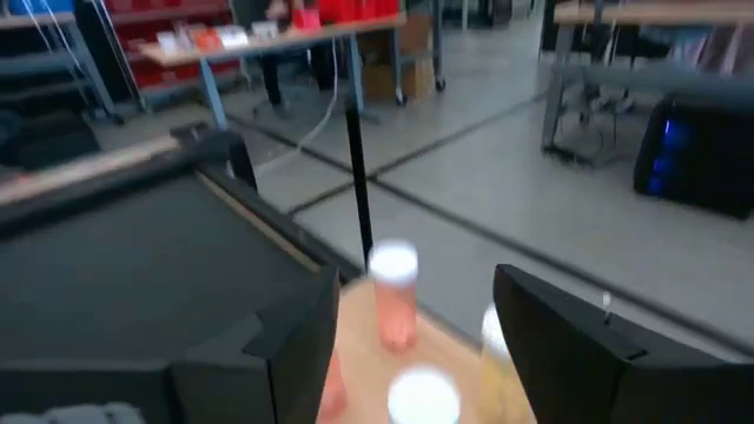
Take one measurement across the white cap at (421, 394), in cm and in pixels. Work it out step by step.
True size ≈ 2.6 cm
Edge pixels: (389, 394), (457, 394)
Size in pixels = 457 − 389 = 68 px
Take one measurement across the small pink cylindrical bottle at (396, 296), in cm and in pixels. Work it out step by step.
True size ≈ 2.2 cm
Edge pixels: (376, 296), (415, 296)
Size in pixels = 415 − 376 = 39 px
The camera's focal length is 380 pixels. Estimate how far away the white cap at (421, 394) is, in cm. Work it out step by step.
Distance from the camera = focal length × true size ÷ size in pixels = 380 × 2.6 ÷ 68 = 14.5 cm
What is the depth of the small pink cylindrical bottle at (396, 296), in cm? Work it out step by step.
Distance from the camera = focal length × true size ÷ size in pixels = 380 × 2.2 ÷ 39 = 21.4 cm
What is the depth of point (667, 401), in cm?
4.9
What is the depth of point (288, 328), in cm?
6.7
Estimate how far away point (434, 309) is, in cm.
143.4
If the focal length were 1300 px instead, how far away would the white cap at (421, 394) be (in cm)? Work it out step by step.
Distance from the camera = focal length × true size ÷ size in pixels = 1300 × 2.6 ÷ 68 = 49.7 cm
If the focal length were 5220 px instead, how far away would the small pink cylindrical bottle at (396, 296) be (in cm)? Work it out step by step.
Distance from the camera = focal length × true size ÷ size in pixels = 5220 × 2.2 ÷ 39 = 294.5 cm
